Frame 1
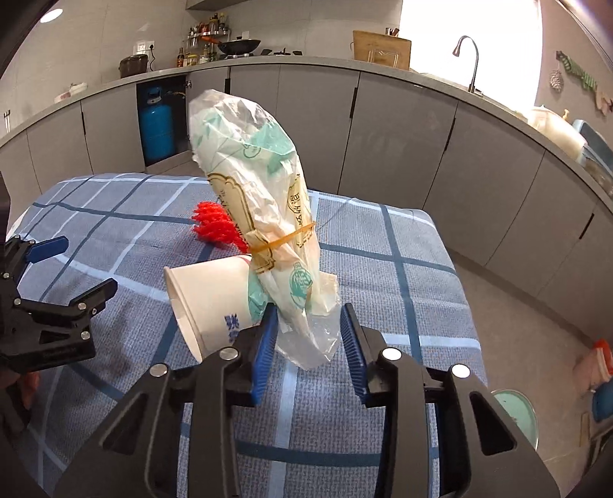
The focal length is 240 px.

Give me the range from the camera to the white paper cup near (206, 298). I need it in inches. 4.2
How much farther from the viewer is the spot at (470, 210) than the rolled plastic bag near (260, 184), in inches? 29.5
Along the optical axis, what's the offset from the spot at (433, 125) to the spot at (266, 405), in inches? -24.1
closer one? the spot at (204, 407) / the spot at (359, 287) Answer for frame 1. spot at (204, 407)
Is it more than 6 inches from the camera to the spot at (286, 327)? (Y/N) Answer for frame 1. N
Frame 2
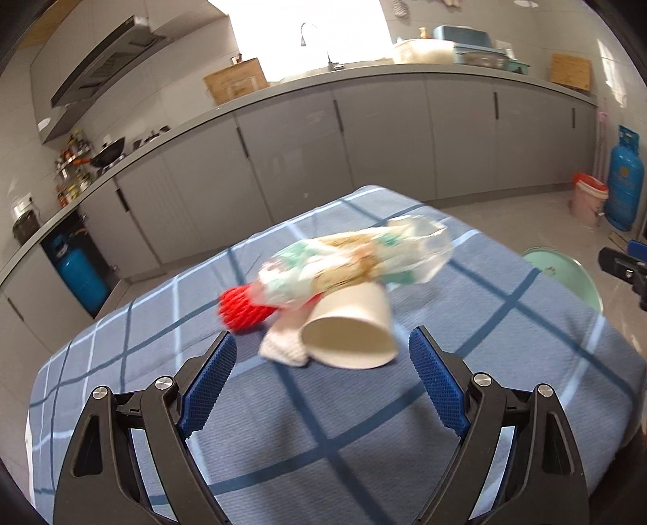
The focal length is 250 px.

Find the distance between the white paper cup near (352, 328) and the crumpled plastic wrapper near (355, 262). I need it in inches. 1.9
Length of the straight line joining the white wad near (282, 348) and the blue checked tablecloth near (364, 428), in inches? 3.8
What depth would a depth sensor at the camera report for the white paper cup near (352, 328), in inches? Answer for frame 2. 6.6
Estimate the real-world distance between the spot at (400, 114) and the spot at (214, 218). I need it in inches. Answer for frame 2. 40.7
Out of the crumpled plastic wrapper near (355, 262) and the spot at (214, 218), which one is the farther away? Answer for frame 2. spot at (214, 218)
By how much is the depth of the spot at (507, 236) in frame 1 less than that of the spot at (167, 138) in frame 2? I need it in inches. 4.8
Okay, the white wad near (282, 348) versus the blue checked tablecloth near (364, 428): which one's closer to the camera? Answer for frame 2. blue checked tablecloth
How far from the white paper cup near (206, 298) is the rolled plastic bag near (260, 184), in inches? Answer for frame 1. 2.4
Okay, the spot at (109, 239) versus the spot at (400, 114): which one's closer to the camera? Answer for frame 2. spot at (400, 114)
